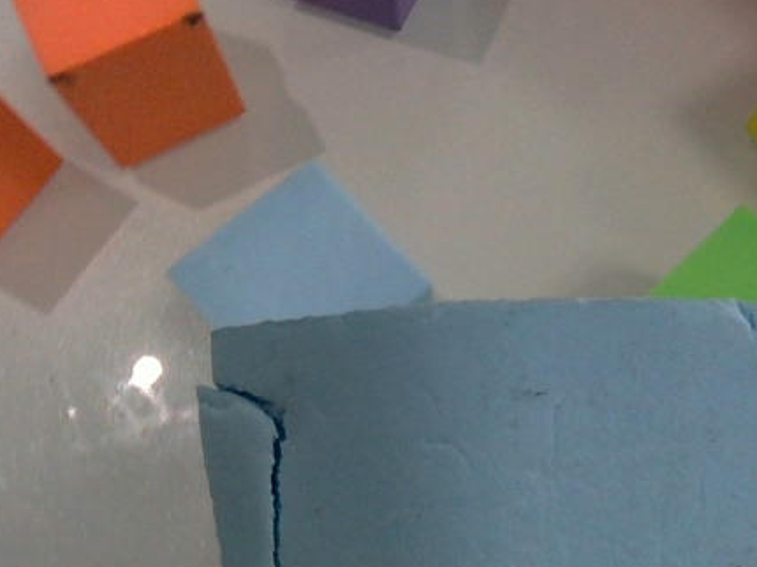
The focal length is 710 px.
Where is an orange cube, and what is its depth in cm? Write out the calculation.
Location: (110, 9)
Edges: (45, 71), (198, 3)
Size in the image = sqrt((198 - 45)^2 + (71 - 3)^2) = 167 px
True size ≈ 5.7 cm
Depth = focal length * true size / size in the image = 710 * 5.7 / 167 = 24.2 cm
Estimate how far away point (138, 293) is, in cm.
28.0
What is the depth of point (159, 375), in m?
0.27
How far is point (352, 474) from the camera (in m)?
0.06
